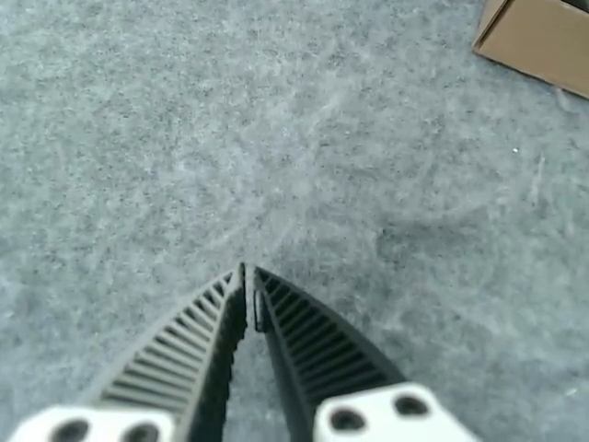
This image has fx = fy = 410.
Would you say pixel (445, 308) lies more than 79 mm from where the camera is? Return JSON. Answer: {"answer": true}
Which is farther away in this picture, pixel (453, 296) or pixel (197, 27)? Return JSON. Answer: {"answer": "pixel (197, 27)"}
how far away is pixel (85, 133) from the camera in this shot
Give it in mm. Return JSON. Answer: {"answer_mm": 207}
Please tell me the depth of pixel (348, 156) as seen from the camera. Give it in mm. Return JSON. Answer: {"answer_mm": 208}
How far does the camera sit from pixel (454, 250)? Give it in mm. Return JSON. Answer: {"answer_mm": 195}
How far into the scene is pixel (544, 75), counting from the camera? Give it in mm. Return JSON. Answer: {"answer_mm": 222}
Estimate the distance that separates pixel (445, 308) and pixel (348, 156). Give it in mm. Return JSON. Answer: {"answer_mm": 85}
